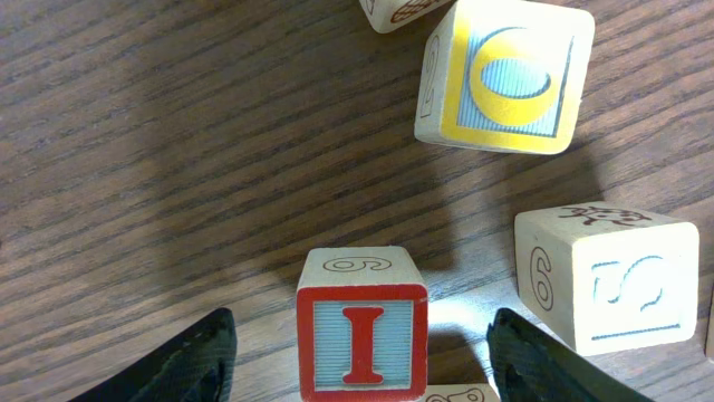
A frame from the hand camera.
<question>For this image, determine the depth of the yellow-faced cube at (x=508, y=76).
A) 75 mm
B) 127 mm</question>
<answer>A</answer>
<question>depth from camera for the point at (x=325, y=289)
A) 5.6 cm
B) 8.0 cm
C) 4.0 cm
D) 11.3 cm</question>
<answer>B</answer>
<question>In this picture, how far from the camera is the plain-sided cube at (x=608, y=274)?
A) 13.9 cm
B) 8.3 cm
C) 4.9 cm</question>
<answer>B</answer>
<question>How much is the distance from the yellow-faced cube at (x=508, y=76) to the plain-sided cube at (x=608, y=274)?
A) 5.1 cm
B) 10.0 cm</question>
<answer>A</answer>
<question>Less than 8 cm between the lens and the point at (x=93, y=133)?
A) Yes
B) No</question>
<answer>B</answer>
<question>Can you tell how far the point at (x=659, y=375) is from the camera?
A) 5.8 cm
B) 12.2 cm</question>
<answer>B</answer>
